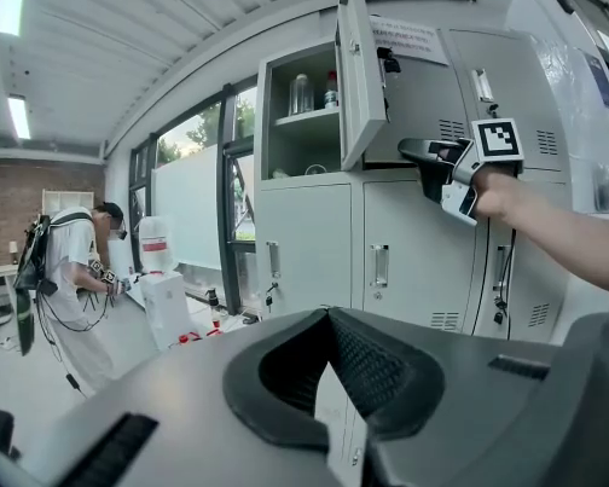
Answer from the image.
closest to lens, the spot at <295, 121> or the spot at <382, 254>: spot at <382, 254>
distance between the spot at <280, 190> and the spot at <183, 299> (centimetres): 149.1
less depth (the spot at <338, 225> vs the spot at <183, 299>): spot at <338, 225>
the spot at <215, 210> range from camera (centimetres): 164.8
the spot at <319, 285> z-depth (centimetres): 48.9
estimated 3D distance, the spot at <295, 121> to the spot at <338, 225> (centimetres): 35.6
the spot at <280, 190> distance from lens (centimetres): 48.8
